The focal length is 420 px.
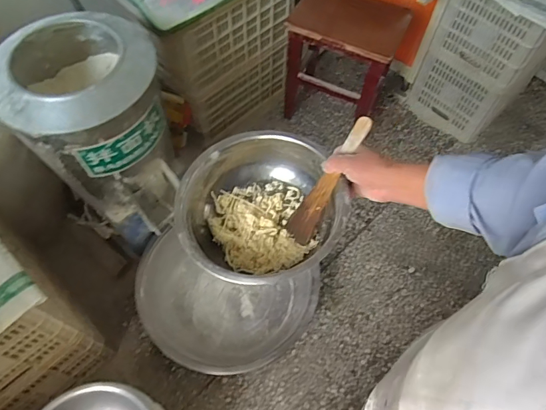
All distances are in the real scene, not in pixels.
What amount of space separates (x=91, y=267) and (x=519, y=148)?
1777mm

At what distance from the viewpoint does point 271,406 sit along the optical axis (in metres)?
1.243

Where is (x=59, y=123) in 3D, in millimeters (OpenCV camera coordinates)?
(-421, -161, 823)

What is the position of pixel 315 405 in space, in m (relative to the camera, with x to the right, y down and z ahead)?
(0.128, 0.602, 1.243)

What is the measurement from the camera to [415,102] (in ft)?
6.151

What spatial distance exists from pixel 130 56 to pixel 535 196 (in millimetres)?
794

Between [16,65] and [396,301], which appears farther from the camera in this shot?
[396,301]

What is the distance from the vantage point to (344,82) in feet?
5.988

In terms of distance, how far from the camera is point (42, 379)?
1.078m

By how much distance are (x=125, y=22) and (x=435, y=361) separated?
97.3 centimetres

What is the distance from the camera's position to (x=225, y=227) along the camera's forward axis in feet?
2.122

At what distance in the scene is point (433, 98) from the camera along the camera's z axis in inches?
70.15

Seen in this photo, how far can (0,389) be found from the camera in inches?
37.33

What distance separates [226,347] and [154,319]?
0.271 m

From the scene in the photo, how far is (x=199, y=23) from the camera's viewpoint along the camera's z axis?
121.4 centimetres

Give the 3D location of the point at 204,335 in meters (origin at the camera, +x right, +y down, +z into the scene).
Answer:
(-0.221, 0.422, 1.339)

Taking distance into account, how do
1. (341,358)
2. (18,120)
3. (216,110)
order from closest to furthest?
(18,120) → (341,358) → (216,110)

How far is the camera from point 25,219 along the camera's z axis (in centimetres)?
133.4

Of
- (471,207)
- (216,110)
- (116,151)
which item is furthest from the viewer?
(216,110)

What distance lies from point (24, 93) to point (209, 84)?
0.742m

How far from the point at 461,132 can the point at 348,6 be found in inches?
30.41

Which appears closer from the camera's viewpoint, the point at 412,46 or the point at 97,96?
the point at 97,96

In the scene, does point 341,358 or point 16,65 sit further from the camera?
point 341,358
